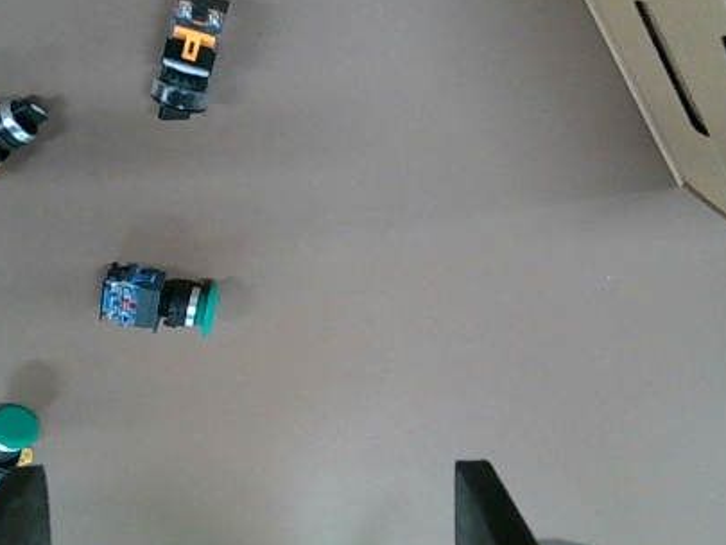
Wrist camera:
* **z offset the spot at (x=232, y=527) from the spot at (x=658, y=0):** 29.4 centimetres
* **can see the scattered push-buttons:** Yes
